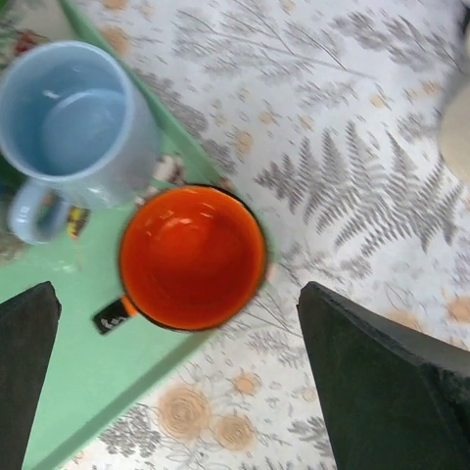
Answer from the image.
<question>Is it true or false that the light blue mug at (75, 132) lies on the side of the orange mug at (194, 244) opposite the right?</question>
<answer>true</answer>
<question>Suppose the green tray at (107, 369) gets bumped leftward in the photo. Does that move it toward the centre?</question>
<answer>no</answer>
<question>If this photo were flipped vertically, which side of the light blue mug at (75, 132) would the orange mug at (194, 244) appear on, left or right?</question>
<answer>right</answer>
